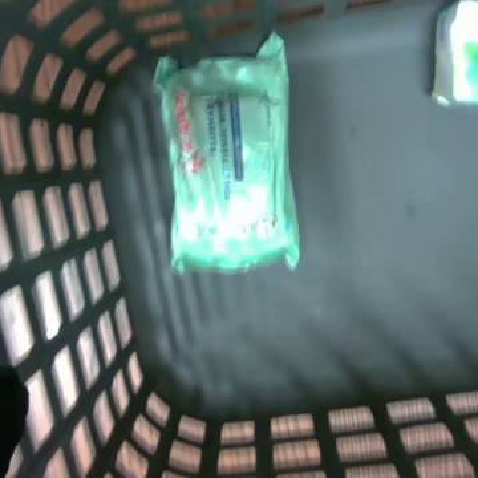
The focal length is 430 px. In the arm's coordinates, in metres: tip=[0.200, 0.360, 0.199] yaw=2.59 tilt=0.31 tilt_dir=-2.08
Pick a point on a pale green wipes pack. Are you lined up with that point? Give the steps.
Pale green wipes pack: pixel (225, 97)
Spot straight below the gripper: (238, 256)
Error right in the picture ~ -0.008 m
Error up in the picture ~ 0.089 m
Picture right, in the arm's axes = (cos(yaw), sin(yaw)) = (cos(2.59), sin(2.59)) = (-0.852, 0.524)
Picture up, in the arm's axes = (-sin(yaw), cos(yaw)) = (-0.524, -0.852)
Move = error right * picture right + error up * picture up = -0.008 * (-0.852, 0.524) + 0.089 * (-0.524, -0.852) = (-0.040, -0.080) m
Target = tip + move = (0.200, 0.360) + (-0.040, -0.080) = (0.160, 0.280) m
Length of the move = sqrt((-0.040)**2 + (-0.080)**2) = 0.089 m
Lined up (within 0.02 m)? 0.089 >= 0.02, so no
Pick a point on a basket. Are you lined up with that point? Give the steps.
Basket: pixel (312, 371)
Spot straight below the gripper: (238, 256)
Error right in the picture ~ 0.050 m
Error up in the picture ~ -0.079 m
Picture right, in the arm's axes = (cos(yaw), sin(yaw)) = (cos(2.59), sin(2.59)) = (-0.852, 0.524)
Picture up, in the arm's axes = (-sin(yaw), cos(yaw)) = (-0.524, -0.852)
Move = error right * picture right + error up * picture up = 0.050 * (-0.852, 0.524) + (-0.079) * (-0.524, -0.852) = (-0.001, 0.094) m
Target = tip + move = (0.200, 0.360) + (-0.001, 0.094) = (0.199, 0.454) m
Length of the move = sqrt((-0.001)**2 + 0.094**2) = 0.094 m
Lined up (within 0.02 m)? 0.094 >= 0.02, so no
